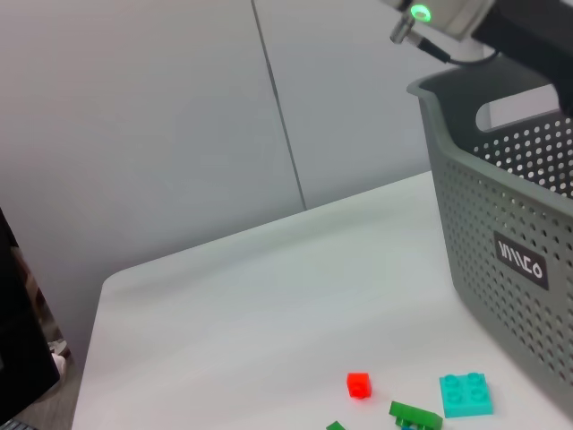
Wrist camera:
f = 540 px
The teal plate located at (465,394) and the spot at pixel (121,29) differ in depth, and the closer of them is the teal plate located at (465,394).
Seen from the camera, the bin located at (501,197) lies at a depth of 33.8 centimeters.
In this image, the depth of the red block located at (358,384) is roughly 40.7 centimeters.
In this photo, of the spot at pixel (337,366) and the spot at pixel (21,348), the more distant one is the spot at pixel (21,348).
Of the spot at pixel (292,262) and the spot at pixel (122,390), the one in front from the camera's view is the spot at pixel (122,390).
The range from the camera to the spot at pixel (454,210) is 42.9 centimeters.
